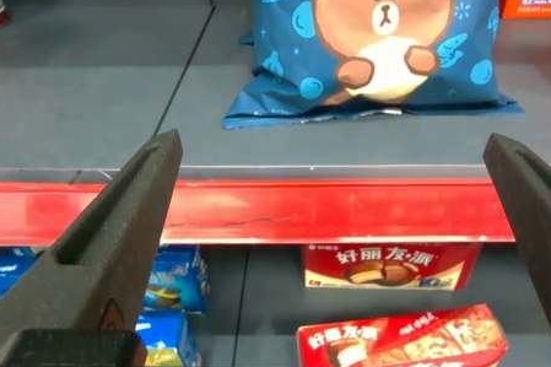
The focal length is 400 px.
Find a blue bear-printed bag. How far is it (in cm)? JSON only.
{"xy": [378, 15], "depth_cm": 23.5}
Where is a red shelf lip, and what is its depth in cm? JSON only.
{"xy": [264, 211], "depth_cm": 24.1}
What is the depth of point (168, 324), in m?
0.451
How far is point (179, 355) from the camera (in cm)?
44.7
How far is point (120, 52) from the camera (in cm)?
36.8
